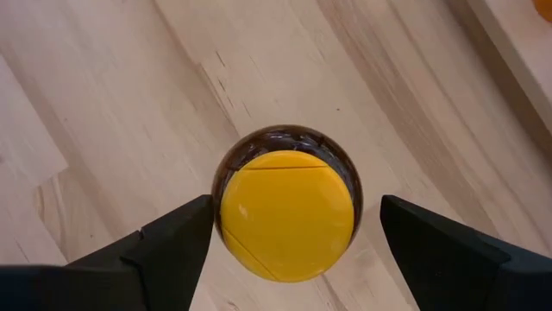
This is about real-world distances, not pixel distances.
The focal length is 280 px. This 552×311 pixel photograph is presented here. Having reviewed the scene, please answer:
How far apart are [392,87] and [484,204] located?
12.1 cm

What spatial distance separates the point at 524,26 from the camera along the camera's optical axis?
179mm

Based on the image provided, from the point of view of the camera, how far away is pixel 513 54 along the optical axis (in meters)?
0.18

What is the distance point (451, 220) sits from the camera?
81mm

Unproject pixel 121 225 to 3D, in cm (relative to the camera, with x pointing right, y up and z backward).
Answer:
(-13.0, -5.8, -23.7)

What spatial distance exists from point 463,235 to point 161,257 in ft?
0.25

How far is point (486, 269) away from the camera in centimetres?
6.0

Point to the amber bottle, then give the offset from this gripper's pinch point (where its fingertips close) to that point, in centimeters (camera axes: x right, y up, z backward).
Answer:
[286,214], offset (-0.6, -0.1, 1.5)

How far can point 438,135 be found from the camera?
22.5 cm

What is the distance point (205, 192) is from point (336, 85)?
0.14m

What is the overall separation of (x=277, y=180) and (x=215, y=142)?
0.483 feet

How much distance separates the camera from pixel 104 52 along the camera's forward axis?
0.775 feet

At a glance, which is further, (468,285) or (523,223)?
(523,223)

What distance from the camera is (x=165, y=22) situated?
9.20 inches

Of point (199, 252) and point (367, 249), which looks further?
point (367, 249)

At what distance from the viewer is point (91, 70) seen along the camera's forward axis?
23.7 centimetres

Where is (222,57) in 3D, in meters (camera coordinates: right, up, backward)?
(-0.042, 0.084, -0.232)

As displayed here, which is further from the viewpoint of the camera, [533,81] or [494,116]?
[494,116]
